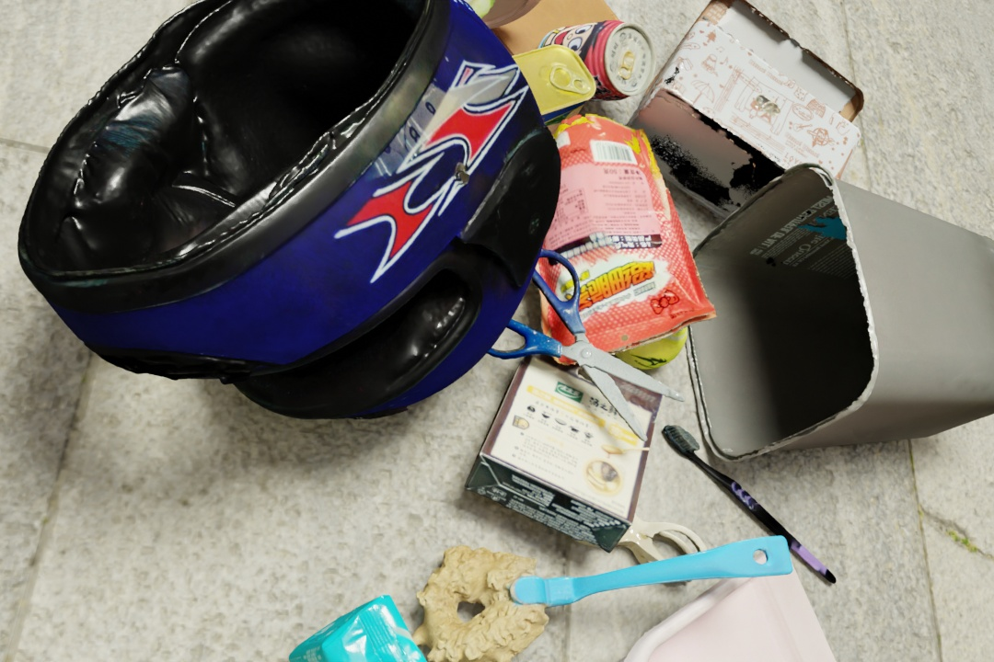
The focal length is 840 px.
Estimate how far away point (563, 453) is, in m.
0.585
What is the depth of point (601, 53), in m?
0.711
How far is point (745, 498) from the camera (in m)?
0.677
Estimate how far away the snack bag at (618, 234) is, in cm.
67.1
